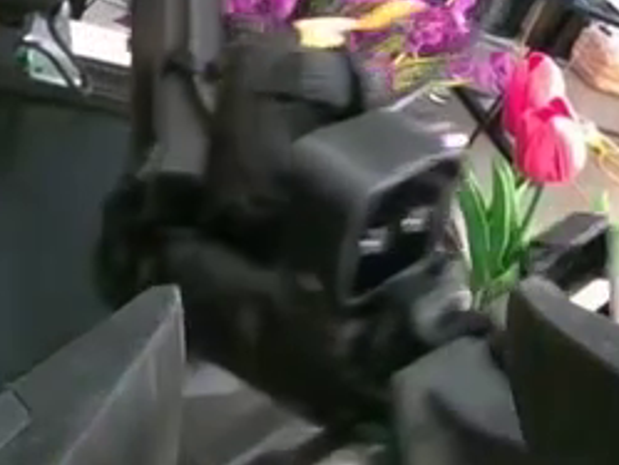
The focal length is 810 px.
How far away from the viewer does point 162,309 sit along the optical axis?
0.098m

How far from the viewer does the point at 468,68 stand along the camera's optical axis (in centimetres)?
53.9

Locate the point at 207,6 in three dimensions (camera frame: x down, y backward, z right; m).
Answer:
(-0.113, -0.399, -0.051)

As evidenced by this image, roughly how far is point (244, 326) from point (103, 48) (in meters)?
0.699

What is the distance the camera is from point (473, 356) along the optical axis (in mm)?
257

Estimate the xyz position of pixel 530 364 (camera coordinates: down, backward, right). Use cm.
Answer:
(1.6, -9.9, 2.7)

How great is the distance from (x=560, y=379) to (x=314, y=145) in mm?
183

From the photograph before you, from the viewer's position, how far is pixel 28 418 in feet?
0.228

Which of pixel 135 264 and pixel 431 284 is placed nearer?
pixel 431 284

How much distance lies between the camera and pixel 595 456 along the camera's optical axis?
8.5 centimetres

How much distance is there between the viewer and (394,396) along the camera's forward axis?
24.8 cm

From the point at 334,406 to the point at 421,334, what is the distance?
1.40 inches

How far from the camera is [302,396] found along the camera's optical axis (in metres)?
0.270

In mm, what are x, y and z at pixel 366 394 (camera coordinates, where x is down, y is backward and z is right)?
(50, -254, 17)

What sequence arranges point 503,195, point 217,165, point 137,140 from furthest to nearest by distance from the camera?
1. point 503,195
2. point 137,140
3. point 217,165

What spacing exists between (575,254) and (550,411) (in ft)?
0.705

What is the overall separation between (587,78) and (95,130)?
478.9 centimetres

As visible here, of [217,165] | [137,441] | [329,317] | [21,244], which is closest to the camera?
[137,441]

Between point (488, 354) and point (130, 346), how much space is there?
0.627 feet

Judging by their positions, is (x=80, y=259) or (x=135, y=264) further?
(x=80, y=259)

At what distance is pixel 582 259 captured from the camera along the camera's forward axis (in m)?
0.298

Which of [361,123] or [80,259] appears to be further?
[80,259]

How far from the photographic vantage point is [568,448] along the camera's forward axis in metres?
0.091
